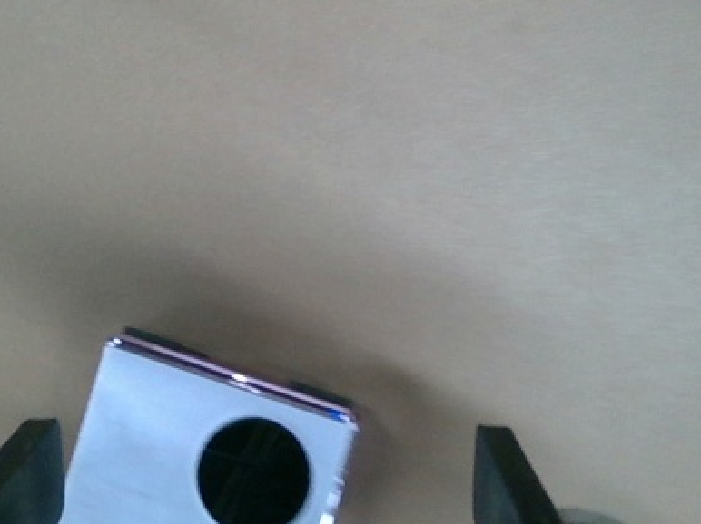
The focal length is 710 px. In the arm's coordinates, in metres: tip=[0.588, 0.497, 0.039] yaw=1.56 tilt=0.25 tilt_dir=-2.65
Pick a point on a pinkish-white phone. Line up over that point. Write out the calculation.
Pinkish-white phone: at (209, 483)
Where the gripper would land: (287, 422)
Offset right in the image ~ -0.021 m
Offset up in the image ~ -0.015 m
Image right, in the arm's axes = (cos(yaw), sin(yaw)) = (cos(1.56), sin(1.56)) = (0.011, 1.000)
Image up, in the arm's axes = (-sin(yaw), cos(yaw)) = (-1.000, 0.011)
Move = offset right * image right + offset up * image up = -0.021 * (0.011, 1.000) + (-0.015) * (-1.000, 0.011) = (0.015, -0.021) m
New position = tip + move = (0.588, 0.497) + (0.015, -0.021) = (0.603, 0.476) m
Distance to move = sqrt(0.015**2 + (-0.021)**2) = 0.026 m
Already lined up (within 0.02 m)? 0.026 >= 0.02, so no
